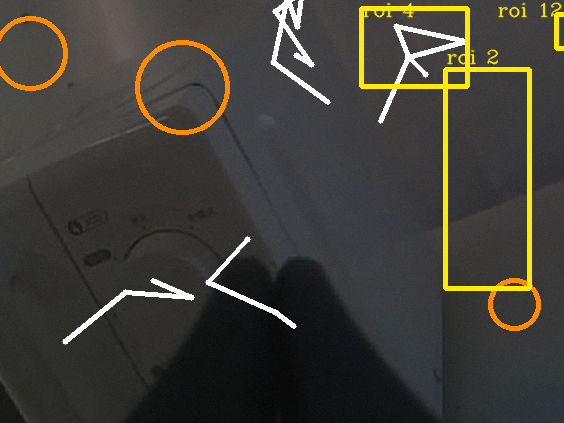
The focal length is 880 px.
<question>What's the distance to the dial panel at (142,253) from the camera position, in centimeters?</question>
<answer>37.5</answer>
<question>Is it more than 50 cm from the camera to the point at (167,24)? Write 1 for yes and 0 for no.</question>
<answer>1</answer>
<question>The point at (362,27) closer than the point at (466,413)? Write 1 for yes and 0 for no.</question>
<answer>0</answer>
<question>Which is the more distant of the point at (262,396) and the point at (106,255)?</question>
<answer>point at (106,255)</answer>
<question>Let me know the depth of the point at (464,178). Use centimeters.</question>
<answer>82.0</answer>
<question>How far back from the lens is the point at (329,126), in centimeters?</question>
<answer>57.1</answer>
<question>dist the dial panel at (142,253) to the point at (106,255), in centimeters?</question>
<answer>1.9</answer>
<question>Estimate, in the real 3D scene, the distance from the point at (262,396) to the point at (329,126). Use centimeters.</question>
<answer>48.8</answer>
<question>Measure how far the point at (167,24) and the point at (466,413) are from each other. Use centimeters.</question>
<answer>44.9</answer>
